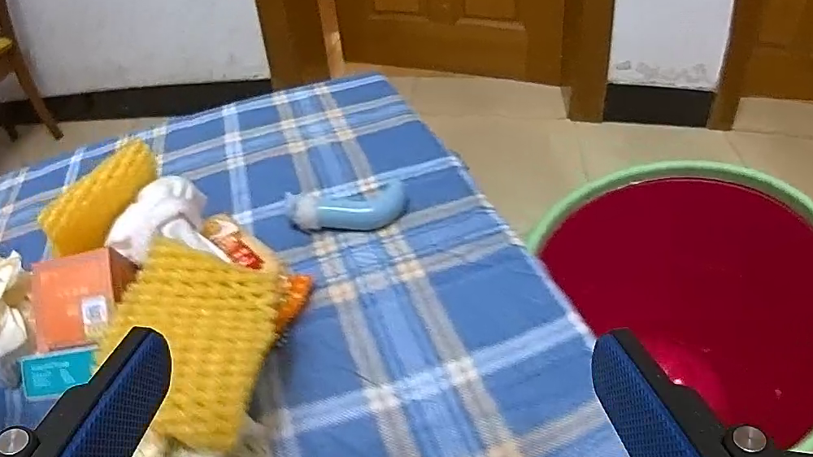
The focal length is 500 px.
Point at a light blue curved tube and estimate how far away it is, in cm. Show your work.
Position in the image: (313, 211)
Edge pixels: (290, 218), (406, 202)
Size in the image = √((406 − 290)² + (218 − 202)²) = 117 px
Actual size ≈ 7.0 cm
Distance from the camera = focal length × actual size ÷ size in the image = 500 × 7.0 ÷ 117 = 29.9 cm
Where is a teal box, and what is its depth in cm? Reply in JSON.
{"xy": [46, 373], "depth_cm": 17.0}
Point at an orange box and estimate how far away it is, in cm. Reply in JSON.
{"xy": [78, 289], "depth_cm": 18.8}
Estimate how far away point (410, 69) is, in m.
1.73
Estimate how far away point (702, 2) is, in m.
1.08
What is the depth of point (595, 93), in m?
1.32
